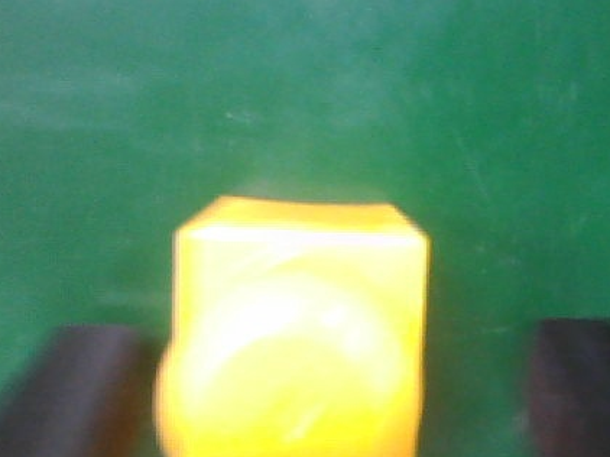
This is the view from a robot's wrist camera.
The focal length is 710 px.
Depth estimate for the spot at (72, 29), please. Use cm.
The camera sees the spot at (72, 29) at a depth of 12.9 cm.
Depth reading at the spot at (508, 67)? Use cm.
The camera sees the spot at (508, 67) at a depth of 12.8 cm.
depth from camera for the spot at (551, 424)
Use cm.
Along the camera's viewing axis, the spot at (551, 424) is 11.2 cm out.
Depth reading at the spot at (57, 119)? Use cm.
The distance from the camera to the spot at (57, 119) is 13.1 cm.
If I'm looking through this camera, how far away is the spot at (149, 268)? Use cm.
From the viewpoint of this photo, the spot at (149, 268) is 13.5 cm away.
